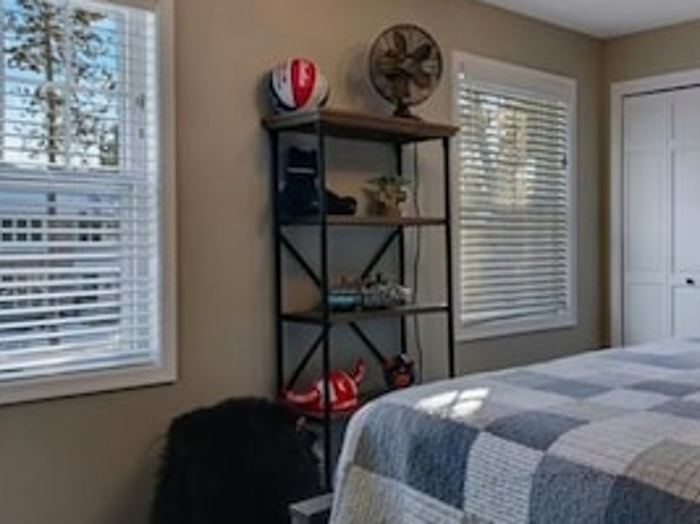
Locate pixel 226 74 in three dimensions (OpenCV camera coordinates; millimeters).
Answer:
(-475, -748, 3367)

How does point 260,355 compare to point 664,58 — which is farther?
point 664,58

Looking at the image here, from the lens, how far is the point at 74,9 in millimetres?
3028

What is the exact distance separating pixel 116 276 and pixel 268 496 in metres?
0.96

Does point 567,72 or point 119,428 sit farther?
point 567,72

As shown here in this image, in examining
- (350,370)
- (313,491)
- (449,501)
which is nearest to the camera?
(449,501)

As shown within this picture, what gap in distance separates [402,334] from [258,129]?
1231 mm

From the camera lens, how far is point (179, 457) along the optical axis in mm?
2967

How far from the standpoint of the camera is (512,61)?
14.7 feet

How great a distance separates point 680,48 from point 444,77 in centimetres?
150

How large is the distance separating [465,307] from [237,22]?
1.87 meters

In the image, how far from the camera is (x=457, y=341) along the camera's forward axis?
4.29 metres

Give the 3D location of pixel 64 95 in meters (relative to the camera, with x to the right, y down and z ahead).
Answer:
(-0.97, -0.58, 3.02)

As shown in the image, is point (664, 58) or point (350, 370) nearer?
point (350, 370)

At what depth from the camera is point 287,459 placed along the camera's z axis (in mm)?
3042

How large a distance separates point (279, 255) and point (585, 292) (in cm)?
226

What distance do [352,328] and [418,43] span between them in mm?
1344

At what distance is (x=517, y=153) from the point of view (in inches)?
180

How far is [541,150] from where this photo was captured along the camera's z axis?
15.5 feet

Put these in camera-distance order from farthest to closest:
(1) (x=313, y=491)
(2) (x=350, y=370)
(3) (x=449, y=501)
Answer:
1. (2) (x=350, y=370)
2. (1) (x=313, y=491)
3. (3) (x=449, y=501)

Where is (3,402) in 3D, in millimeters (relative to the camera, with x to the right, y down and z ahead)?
(-1105, 452, 2901)

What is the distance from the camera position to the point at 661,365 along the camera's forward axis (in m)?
2.63

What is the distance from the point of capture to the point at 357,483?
220 cm
